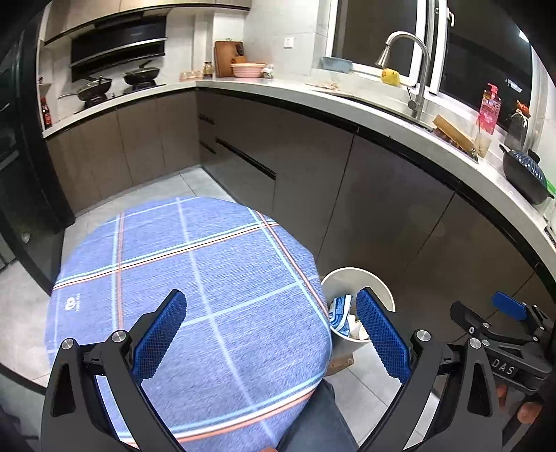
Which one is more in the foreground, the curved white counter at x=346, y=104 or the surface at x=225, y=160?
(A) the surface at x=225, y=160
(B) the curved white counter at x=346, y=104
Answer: (B)
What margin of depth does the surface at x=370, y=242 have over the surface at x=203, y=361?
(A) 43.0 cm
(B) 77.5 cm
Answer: (A)
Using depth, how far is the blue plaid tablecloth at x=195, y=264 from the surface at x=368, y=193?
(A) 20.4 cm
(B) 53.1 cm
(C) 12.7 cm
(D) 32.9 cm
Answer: (B)
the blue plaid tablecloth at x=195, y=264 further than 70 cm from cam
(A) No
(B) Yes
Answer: (A)
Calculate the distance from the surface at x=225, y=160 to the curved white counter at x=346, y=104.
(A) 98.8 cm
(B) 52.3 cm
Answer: (A)
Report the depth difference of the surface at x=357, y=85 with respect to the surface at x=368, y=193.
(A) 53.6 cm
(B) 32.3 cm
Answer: (B)
